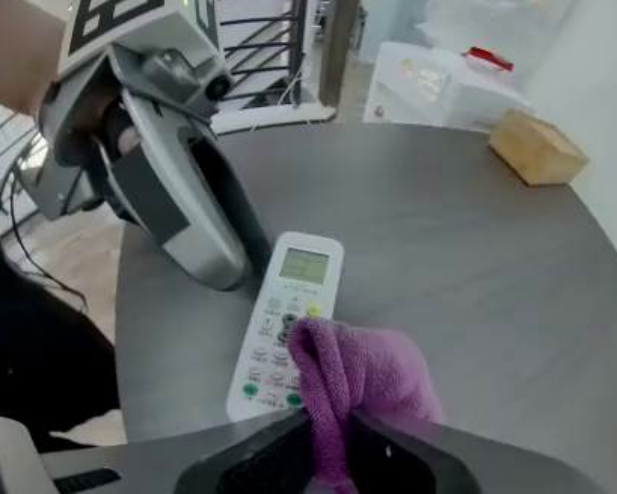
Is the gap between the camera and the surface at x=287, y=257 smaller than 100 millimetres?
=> no
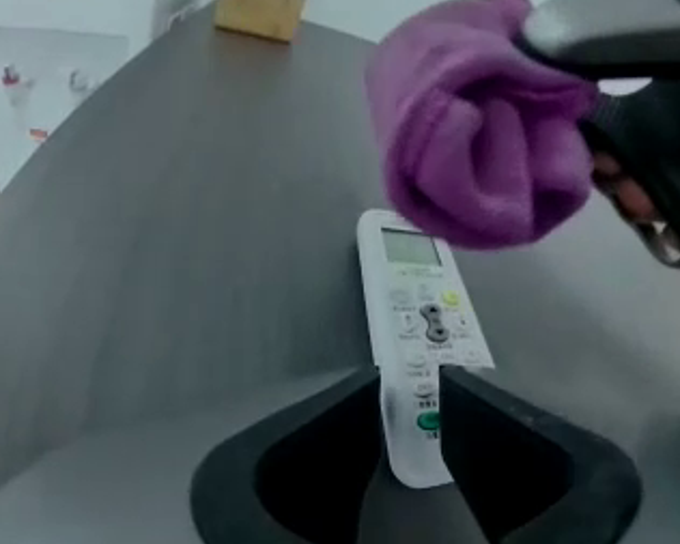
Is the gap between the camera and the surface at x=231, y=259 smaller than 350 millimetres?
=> yes
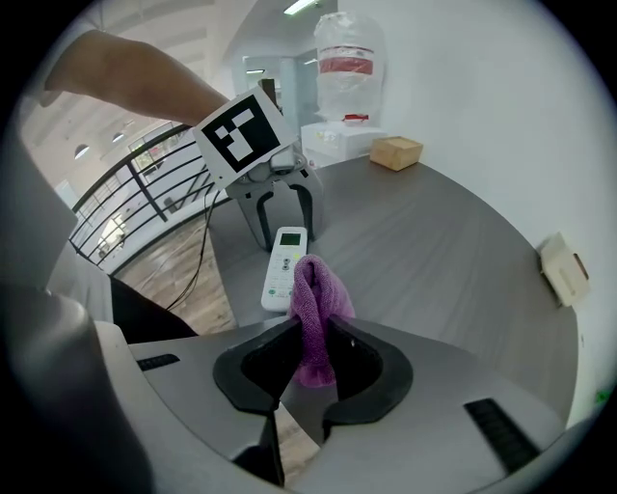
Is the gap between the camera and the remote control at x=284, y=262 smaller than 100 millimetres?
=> no
